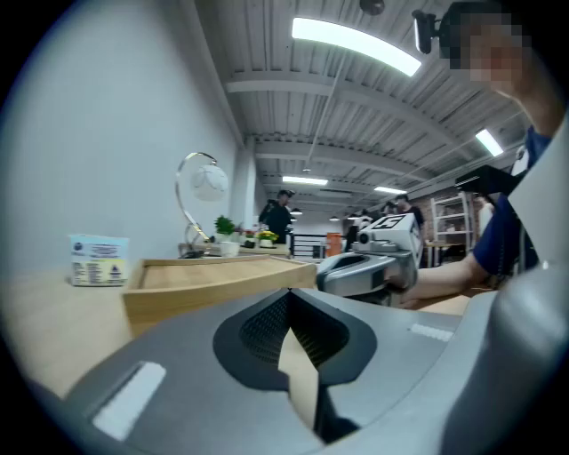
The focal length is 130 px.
Q: Estimate the camera's range to the point at (246, 186).
a. 3.7 ft
b. 7.5 ft
A: b.
Q: camera to the point at (230, 131) distance pls
a. 24.7 ft
b. 12.1 ft
c. 50.2 ft
d. 6.0 ft
A: d.
Q: Identify whichever of the point at (352, 203) and the point at (291, 144) lies farther from the camera.
a. the point at (291, 144)
b. the point at (352, 203)
A: b.
